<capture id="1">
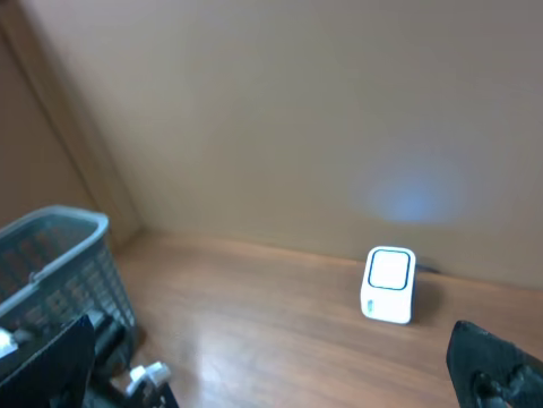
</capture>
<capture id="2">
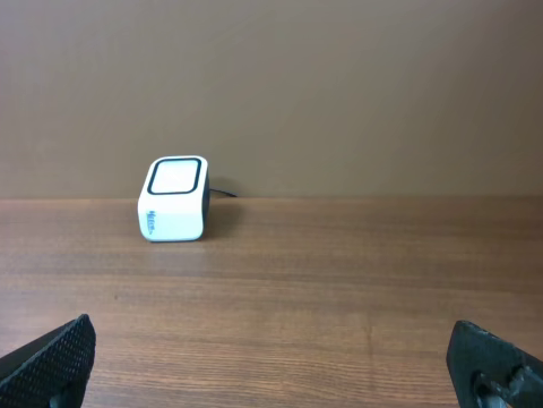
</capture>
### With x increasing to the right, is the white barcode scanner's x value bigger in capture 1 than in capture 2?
yes

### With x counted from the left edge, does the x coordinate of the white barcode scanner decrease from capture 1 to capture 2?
yes

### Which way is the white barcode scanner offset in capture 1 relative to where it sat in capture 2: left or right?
right

